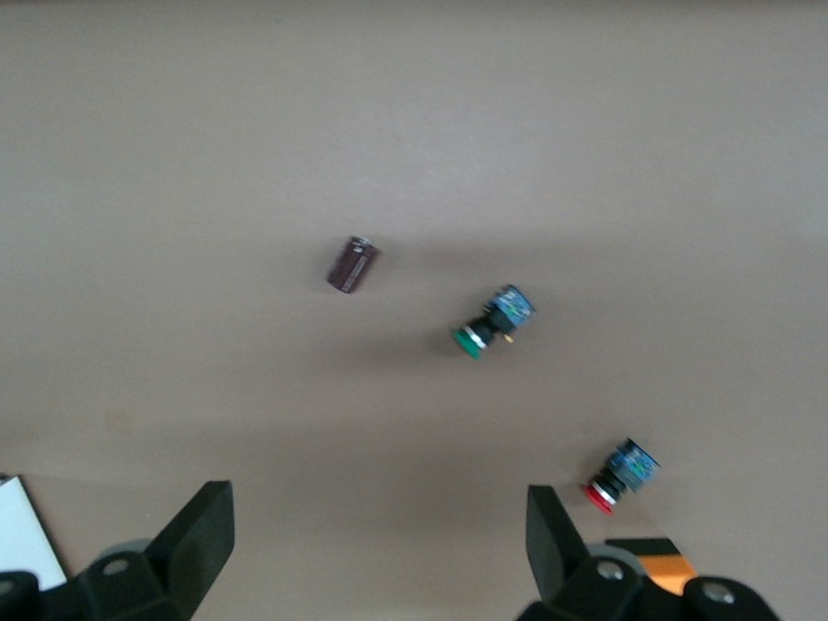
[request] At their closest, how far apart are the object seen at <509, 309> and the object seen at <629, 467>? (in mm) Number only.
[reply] 175
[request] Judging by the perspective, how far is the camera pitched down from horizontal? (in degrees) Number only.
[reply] 78
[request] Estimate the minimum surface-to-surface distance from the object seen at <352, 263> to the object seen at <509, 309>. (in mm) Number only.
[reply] 105
